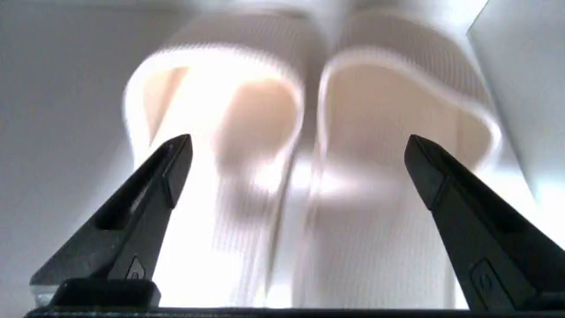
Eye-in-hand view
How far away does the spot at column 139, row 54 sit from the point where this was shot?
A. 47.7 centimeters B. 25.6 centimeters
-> B
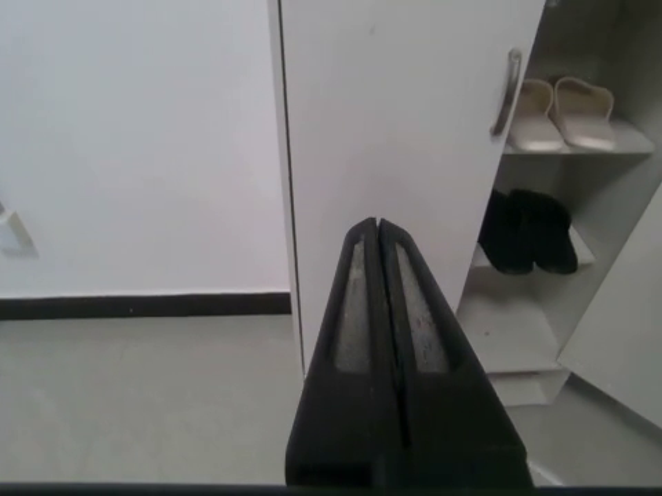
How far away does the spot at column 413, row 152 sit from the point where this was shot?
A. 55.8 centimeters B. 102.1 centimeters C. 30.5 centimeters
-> A
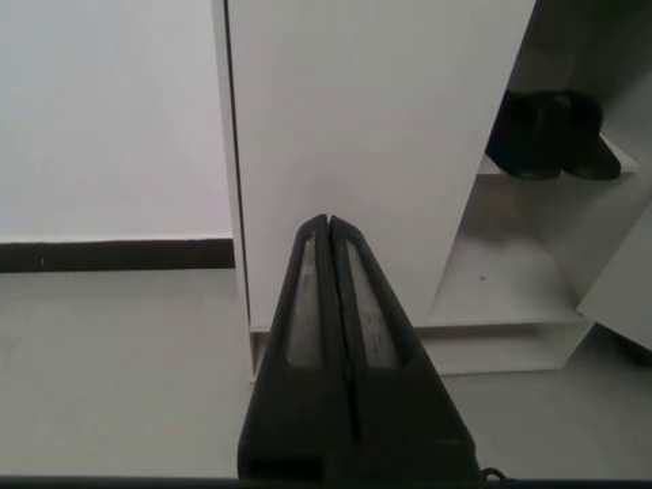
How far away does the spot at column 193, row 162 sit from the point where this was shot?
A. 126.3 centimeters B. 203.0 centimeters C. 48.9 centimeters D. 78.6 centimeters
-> D
